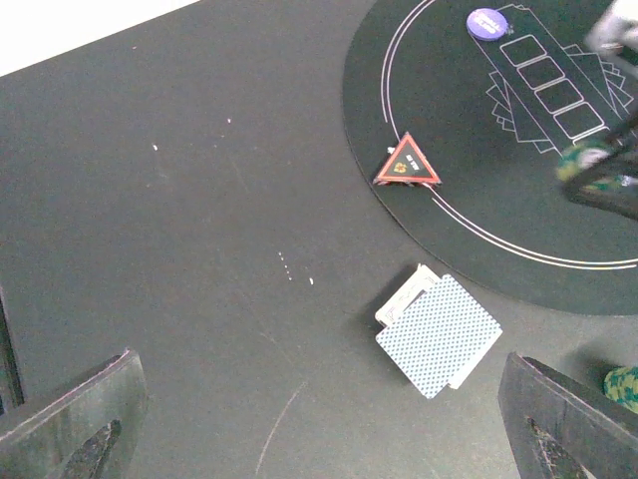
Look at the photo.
[request] Give the lateral move that would center the gripper on the red triangle marker. I need it in cm. Use signs: + is right.
[reply] +8.2
[request] From this vantage point, how far off is the red triangle marker (cm)?
[reply] 39.7
